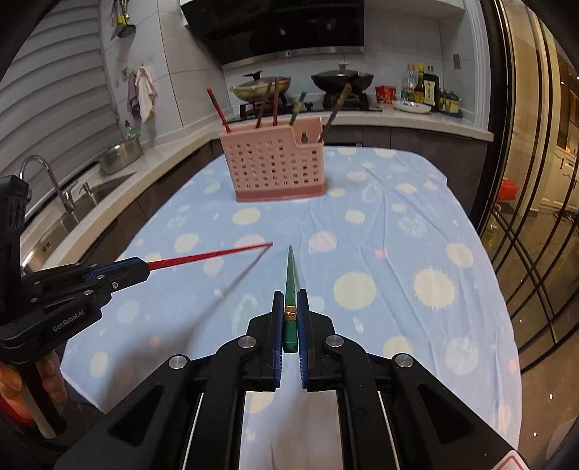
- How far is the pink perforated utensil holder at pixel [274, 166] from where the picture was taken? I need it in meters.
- 0.391 meters
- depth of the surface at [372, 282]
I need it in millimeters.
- 264 millimeters
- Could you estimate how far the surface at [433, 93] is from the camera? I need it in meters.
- 0.779 meters
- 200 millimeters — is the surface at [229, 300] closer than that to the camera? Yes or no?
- No
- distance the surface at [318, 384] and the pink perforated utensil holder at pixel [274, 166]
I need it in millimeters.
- 378 millimeters
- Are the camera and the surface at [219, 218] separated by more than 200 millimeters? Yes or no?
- Yes
